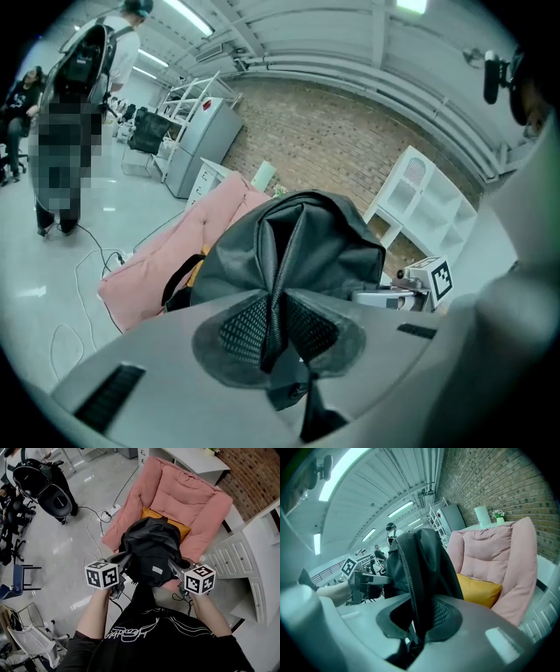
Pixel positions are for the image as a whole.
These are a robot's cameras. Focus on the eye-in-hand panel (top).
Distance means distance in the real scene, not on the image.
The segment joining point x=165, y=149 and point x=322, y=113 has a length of 274 centimetres.
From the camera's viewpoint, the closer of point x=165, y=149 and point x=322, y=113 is point x=322, y=113.
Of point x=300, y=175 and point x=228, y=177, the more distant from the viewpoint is point x=300, y=175.
